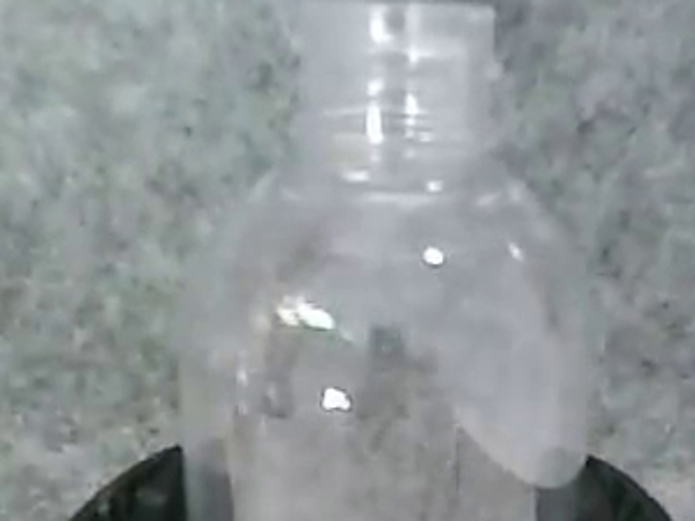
* **camera range to point [663, 276]:** 0.119 m
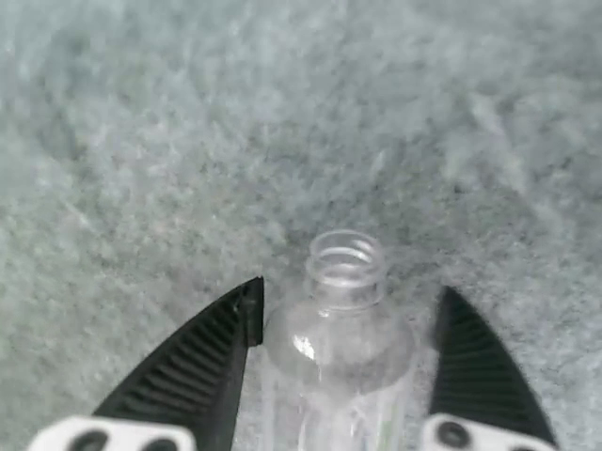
* **camera range to point [545, 431]:** 0.078 m
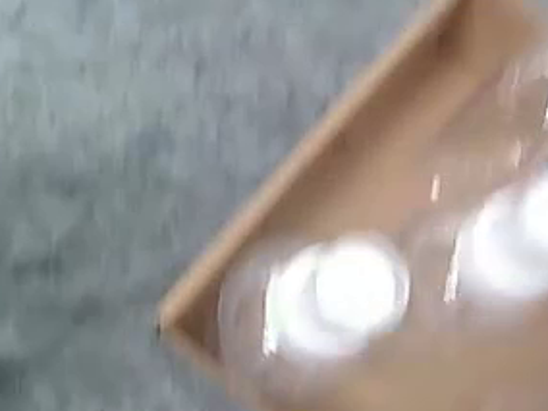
* **camera range to point [427, 76]:** 0.347 m
